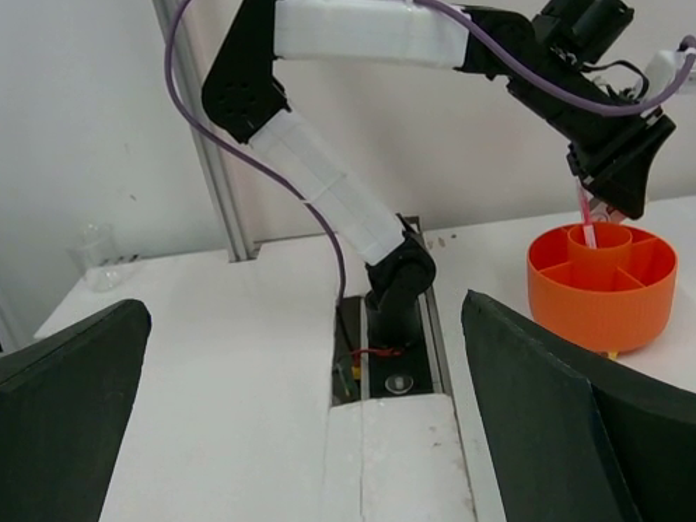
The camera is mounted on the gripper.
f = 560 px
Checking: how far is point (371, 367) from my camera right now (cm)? 65.0 cm
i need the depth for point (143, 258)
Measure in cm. 100.8 cm
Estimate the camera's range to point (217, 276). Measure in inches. 35.3 in
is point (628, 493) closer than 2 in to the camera no
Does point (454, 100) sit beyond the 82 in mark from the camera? no
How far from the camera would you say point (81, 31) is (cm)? 82.5 cm
